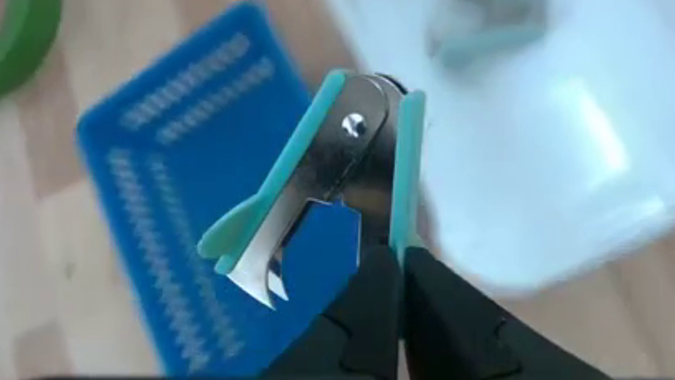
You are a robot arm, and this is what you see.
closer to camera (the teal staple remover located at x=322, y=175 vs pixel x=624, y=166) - The teal staple remover located at x=322, y=175.
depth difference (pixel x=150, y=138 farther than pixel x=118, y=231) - 1.7in.
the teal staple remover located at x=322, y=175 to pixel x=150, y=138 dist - 8.0in.
